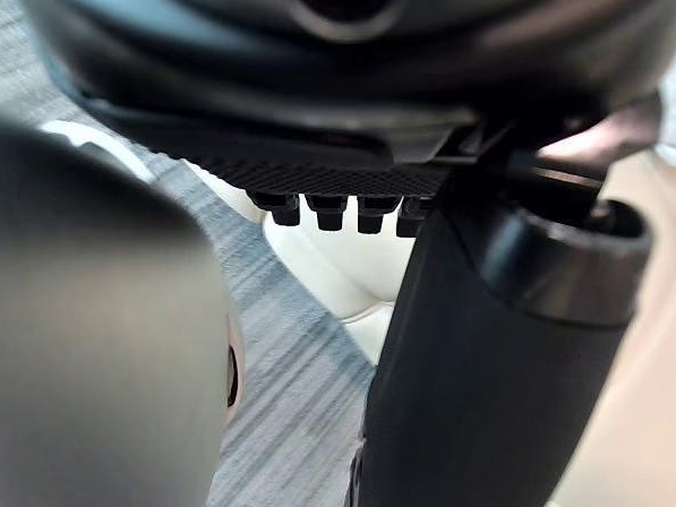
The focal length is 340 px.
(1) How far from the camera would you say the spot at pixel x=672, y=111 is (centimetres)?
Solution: 43.5 cm
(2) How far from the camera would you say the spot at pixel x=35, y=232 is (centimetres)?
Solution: 9.4 cm
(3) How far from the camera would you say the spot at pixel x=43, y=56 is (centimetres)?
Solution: 5.1 cm
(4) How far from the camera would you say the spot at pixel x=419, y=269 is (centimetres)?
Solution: 5.9 cm
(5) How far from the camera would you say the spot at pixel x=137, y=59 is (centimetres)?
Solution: 4.5 cm
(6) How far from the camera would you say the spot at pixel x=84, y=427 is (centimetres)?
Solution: 6.7 cm
